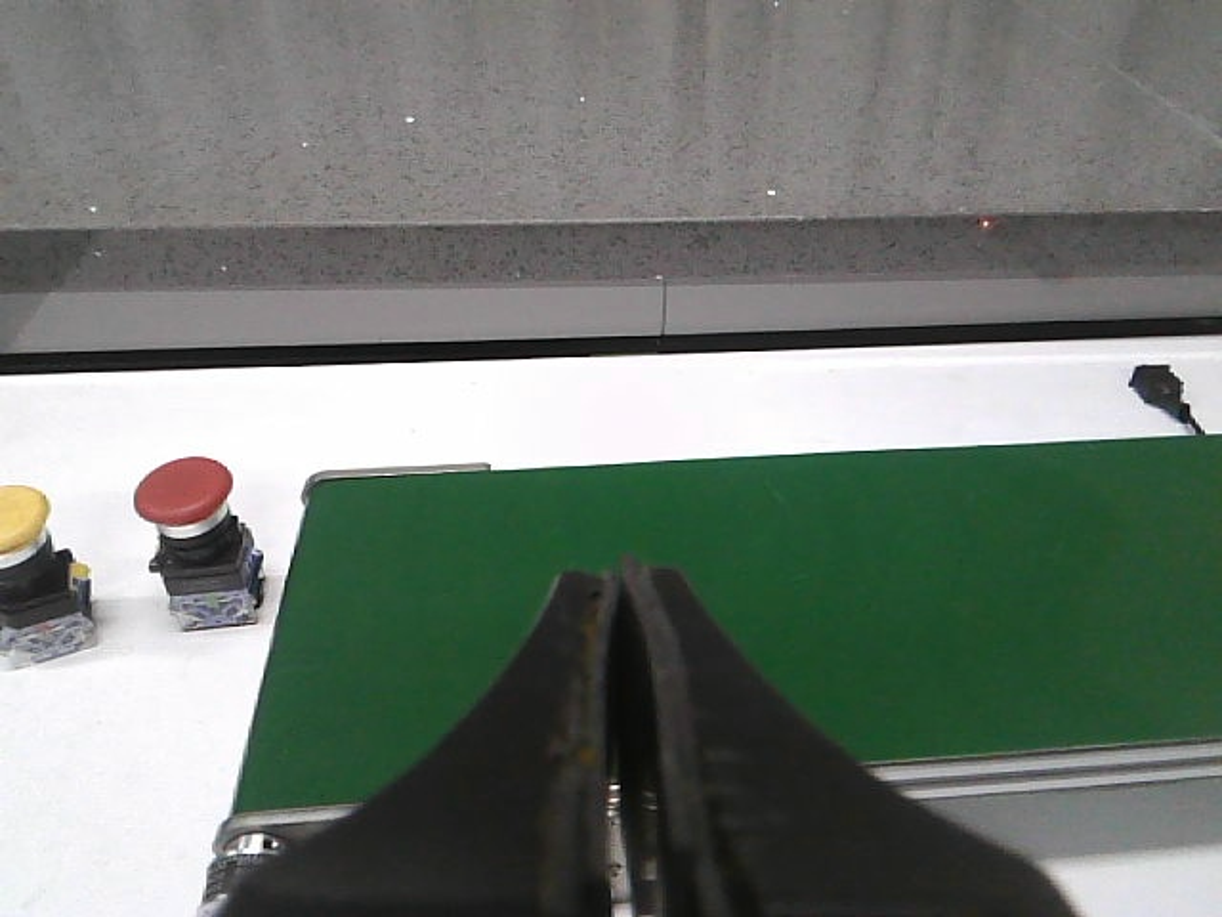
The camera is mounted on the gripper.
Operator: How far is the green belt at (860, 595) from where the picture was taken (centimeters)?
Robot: approx. 35.4cm
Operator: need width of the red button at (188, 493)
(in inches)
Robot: approx. 1.5in
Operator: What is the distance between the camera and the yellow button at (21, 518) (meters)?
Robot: approx. 0.379m
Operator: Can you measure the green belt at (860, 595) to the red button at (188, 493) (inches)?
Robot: approx. 10.8in
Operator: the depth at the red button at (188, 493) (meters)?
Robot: approx. 0.390m
